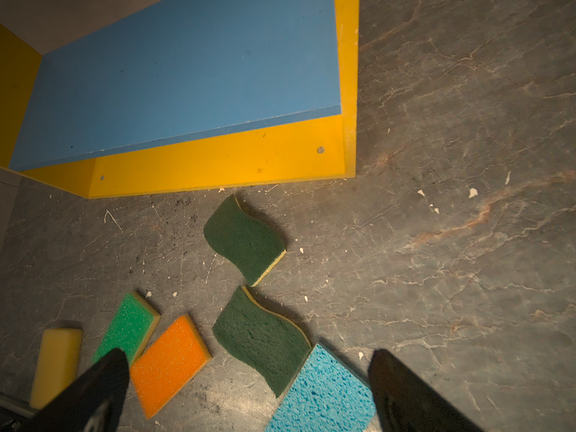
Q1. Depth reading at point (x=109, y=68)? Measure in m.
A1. 0.310

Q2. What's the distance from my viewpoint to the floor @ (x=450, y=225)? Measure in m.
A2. 0.306

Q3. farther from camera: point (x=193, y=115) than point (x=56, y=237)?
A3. no

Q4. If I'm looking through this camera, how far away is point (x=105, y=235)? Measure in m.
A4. 0.428

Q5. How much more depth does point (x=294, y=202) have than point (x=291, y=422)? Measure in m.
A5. 0.077

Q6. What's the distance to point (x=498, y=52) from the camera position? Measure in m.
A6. 0.340

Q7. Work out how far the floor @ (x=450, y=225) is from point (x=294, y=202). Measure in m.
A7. 0.176

